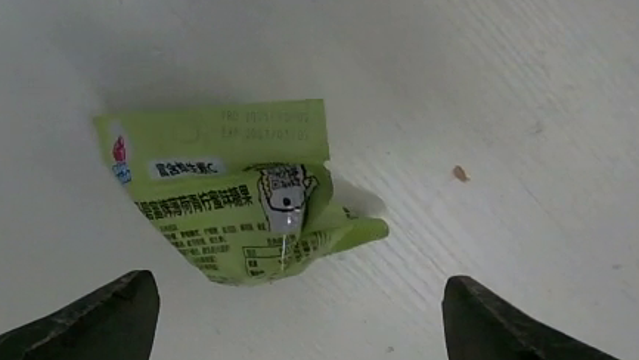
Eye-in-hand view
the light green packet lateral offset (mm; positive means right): -22
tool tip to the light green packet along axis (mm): 43
